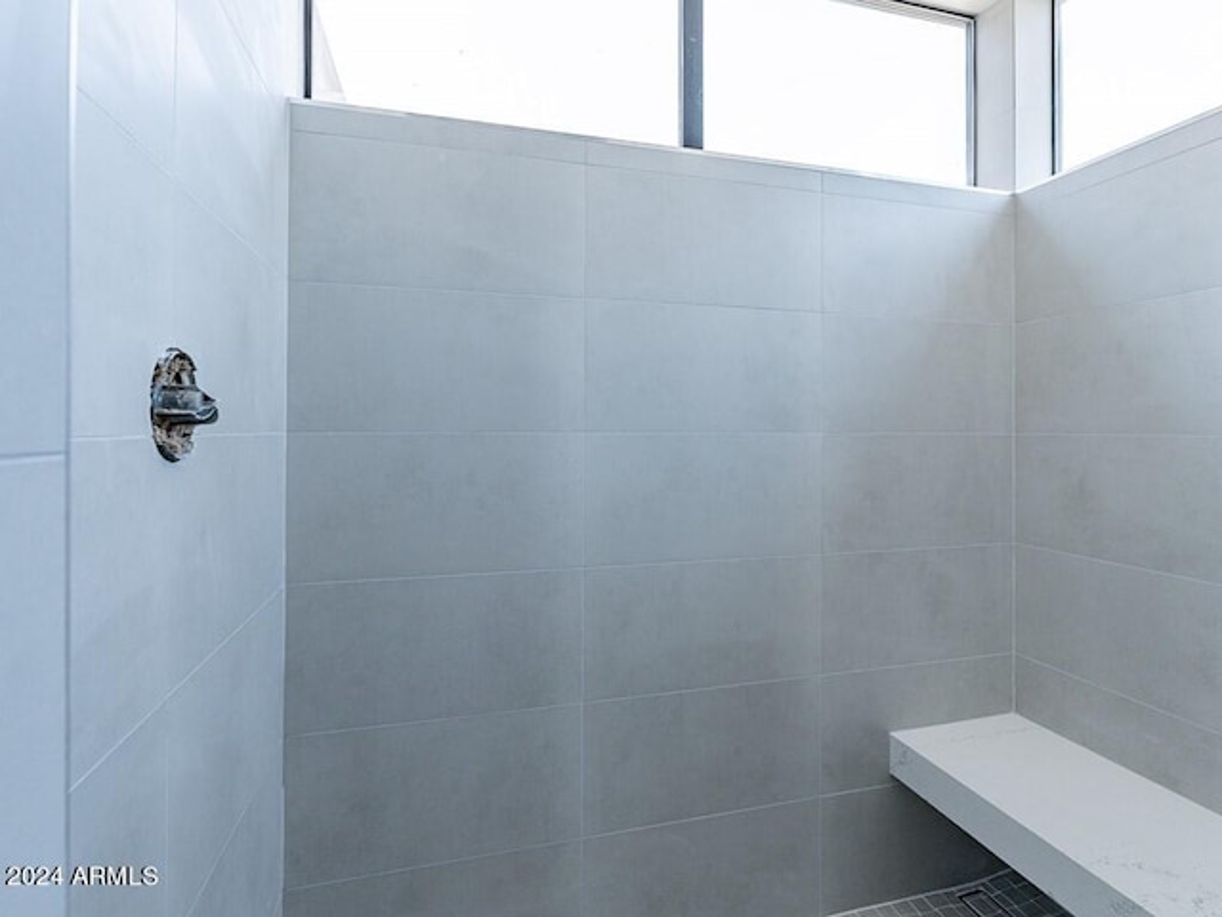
please estimate depth for the large gray tile at pixel (117, 276)
(in centimetres) Roughly is fine.
74 cm
Camera distance of the chrome shower control in centimetres? Roughly is fine.
84 cm
What's the straight distance from the large gray tile at pixel (117, 276) over to the chrome shower control at pixel (178, 405) in centimetres? Roughly is fine.
15 cm
